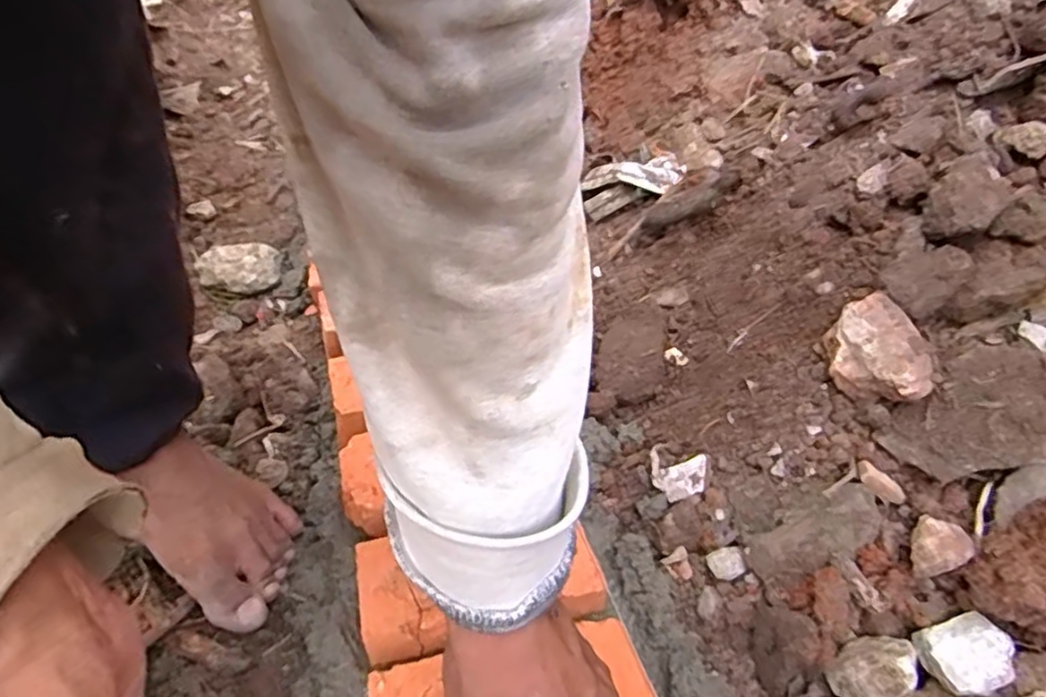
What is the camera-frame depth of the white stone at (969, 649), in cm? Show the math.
Edge pixels: (912, 643), (1015, 644)
True span across the view ≈ 6.1 cm
Span in the image = sqrt((1015 - 912)^2 + (644 - 643)^2) = 103 px
Focal length ≈ 700 px
Distance from the camera = focal length * true span / span in the image = 700 * 6.1 / 103 = 41.5 cm
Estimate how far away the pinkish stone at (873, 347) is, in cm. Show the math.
Edge pixels: (825, 347), (930, 347)
True span across the view ≈ 7.6 cm
Span in the image = 930 - 825 = 105 px
Distance from the camera = focal length * true span / span in the image = 700 * 7.6 / 105 = 50.7 cm
